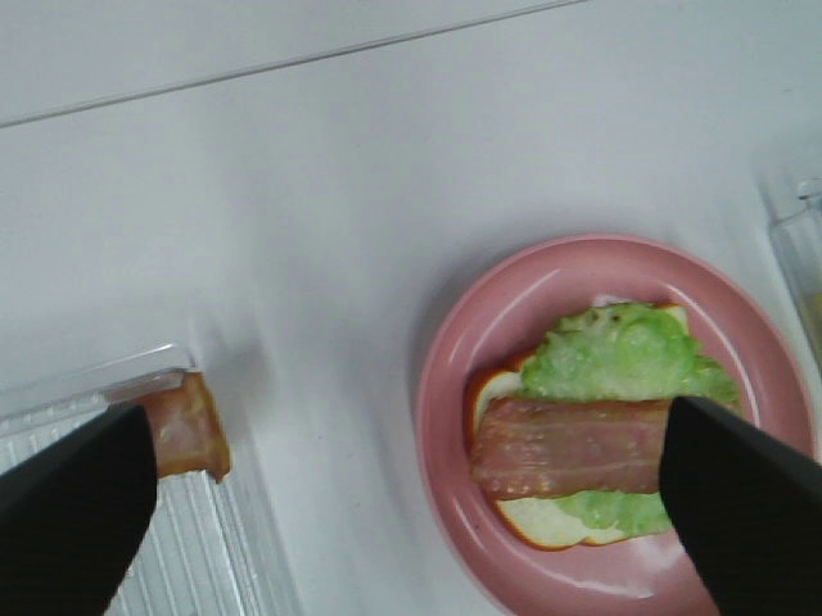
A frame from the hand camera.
What's the left-right separation from the fingertips to the plate near column 644, row 576 (cm)?
Best guess: 12.5 centimeters right.
Along the approach direction, how far must the gripper still advance to reach the plate near column 644, row 576 (cm)?
It's 15.3 centimeters.
